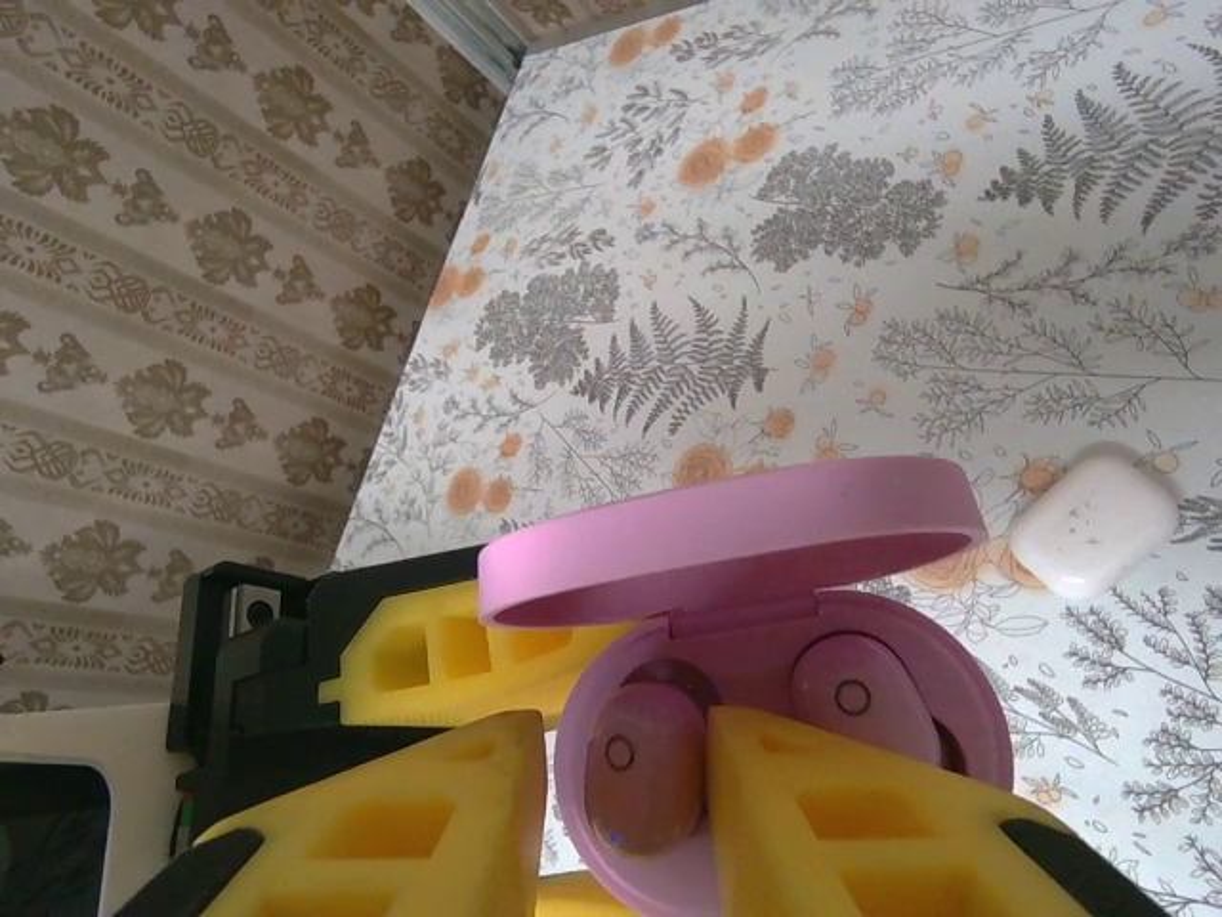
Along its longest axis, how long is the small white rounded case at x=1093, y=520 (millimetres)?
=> 60
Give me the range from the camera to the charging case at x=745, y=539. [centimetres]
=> 7.3
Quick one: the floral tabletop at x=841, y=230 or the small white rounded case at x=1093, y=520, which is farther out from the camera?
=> floral tabletop
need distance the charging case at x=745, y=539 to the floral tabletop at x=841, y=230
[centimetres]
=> 42.3
